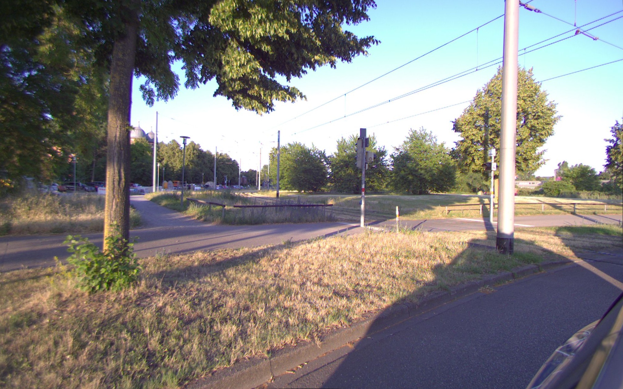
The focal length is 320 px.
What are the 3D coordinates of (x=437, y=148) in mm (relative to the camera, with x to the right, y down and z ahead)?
(18873, -5953, 46789)

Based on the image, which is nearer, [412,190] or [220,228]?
[220,228]

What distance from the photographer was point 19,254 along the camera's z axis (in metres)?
6.15

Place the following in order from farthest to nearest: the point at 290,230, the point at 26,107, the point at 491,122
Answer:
the point at 491,122, the point at 26,107, the point at 290,230

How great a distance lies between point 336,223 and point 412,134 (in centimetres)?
4049

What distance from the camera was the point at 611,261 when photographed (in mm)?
6936

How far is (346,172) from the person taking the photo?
50187 millimetres

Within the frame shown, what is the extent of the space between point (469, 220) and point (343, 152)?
112ft

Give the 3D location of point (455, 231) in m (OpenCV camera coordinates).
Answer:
(5.45, 1.45, 11.86)

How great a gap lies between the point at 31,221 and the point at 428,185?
46204 mm

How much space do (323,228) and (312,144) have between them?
45.6 m

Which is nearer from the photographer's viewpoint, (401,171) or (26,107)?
(26,107)

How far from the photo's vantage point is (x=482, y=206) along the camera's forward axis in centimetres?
2311

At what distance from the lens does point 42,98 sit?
51.0 feet

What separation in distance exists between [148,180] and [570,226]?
261 ft

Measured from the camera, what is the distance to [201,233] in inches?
378

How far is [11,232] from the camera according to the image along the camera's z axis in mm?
8119

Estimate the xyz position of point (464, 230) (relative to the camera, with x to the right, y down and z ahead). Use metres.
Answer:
(5.86, 1.43, 11.99)

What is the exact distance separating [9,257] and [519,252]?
10.2 meters

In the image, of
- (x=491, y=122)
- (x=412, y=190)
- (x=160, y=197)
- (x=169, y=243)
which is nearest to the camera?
(x=169, y=243)

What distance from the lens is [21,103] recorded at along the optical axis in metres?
14.9

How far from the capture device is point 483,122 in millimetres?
20937
